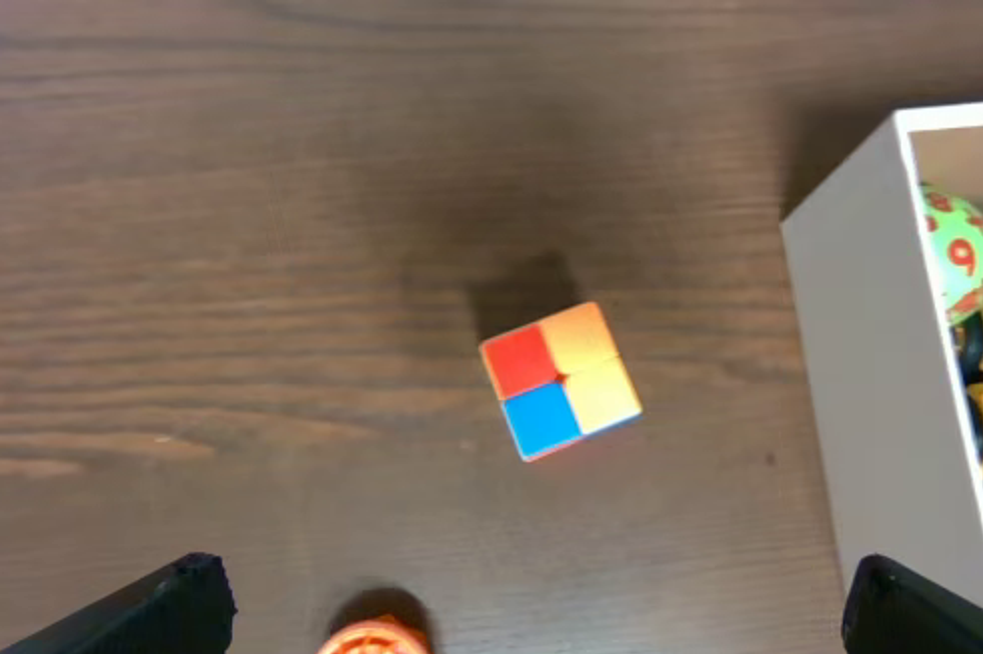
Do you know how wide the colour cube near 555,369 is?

Roughly 5.0cm

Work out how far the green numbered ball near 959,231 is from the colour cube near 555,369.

Roughly 16.6cm

